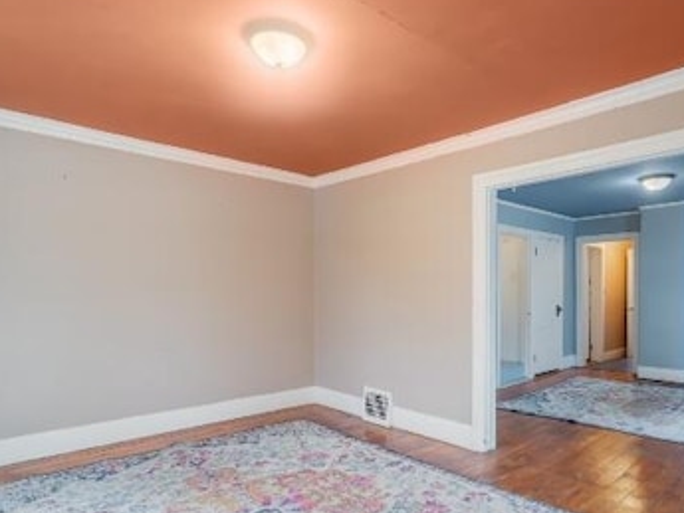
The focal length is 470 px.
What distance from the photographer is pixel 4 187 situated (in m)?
3.87

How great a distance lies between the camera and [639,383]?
5805 millimetres

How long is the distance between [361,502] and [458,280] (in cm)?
189

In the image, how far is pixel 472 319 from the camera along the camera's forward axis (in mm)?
3658

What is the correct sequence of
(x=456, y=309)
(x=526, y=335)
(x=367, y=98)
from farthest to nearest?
(x=526, y=335), (x=456, y=309), (x=367, y=98)

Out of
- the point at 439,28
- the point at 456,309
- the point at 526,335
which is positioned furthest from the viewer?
the point at 526,335

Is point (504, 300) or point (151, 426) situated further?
point (504, 300)

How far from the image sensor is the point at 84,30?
2626 millimetres

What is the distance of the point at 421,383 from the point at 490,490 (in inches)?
54.4

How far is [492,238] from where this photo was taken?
3.67m

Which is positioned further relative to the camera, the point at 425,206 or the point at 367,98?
the point at 425,206

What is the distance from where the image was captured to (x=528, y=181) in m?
3.46

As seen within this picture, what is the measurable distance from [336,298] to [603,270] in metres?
5.50

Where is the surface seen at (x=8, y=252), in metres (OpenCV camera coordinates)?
(-2.34, 0.01, 3.83)

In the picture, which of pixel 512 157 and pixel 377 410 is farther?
pixel 377 410

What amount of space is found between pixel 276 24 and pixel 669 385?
6.38m

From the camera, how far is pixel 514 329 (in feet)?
21.7

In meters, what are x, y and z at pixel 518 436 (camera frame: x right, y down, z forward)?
(1.55, 1.57, 3.77)

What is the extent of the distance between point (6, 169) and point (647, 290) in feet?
24.6

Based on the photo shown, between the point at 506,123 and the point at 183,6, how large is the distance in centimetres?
227

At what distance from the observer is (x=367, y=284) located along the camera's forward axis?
4708mm

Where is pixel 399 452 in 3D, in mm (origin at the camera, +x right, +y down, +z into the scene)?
(474, 1539, 3515)

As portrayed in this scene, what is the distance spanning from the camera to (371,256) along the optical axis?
4.68 m
